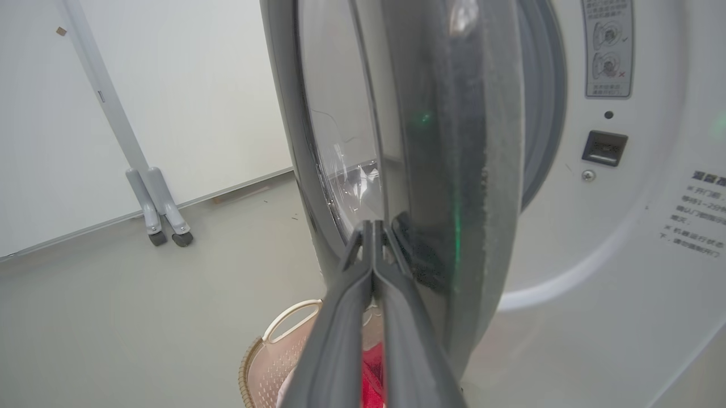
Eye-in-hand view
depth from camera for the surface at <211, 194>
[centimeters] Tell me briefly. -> 129.3 cm, roughly.
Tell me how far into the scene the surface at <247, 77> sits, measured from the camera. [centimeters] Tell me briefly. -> Roughly 122.1 cm from the viewpoint.
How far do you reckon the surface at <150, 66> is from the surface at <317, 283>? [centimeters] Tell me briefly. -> Around 103.4 cm, point to point.
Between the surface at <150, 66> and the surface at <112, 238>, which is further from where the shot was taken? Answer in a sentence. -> The farther one is the surface at <112, 238>.
